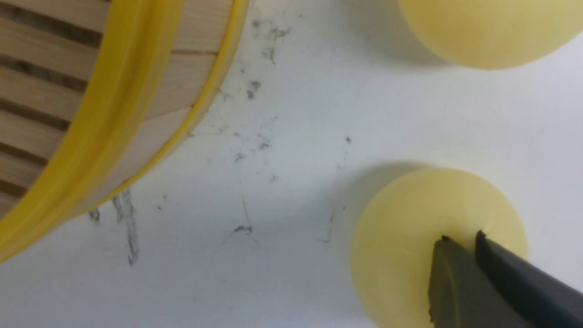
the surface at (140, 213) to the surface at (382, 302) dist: 9.6 cm
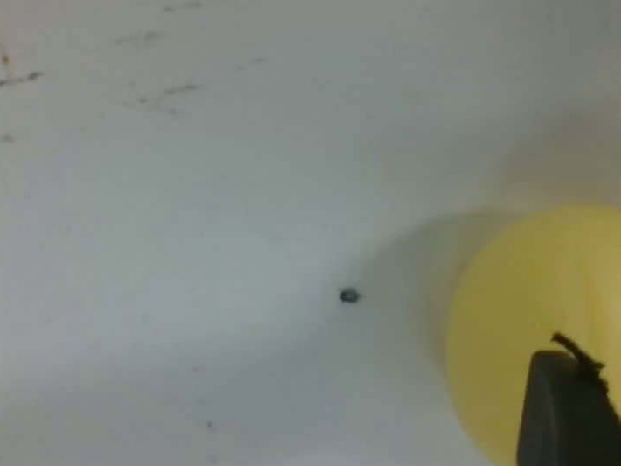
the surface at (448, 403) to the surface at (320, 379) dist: 2.9 cm
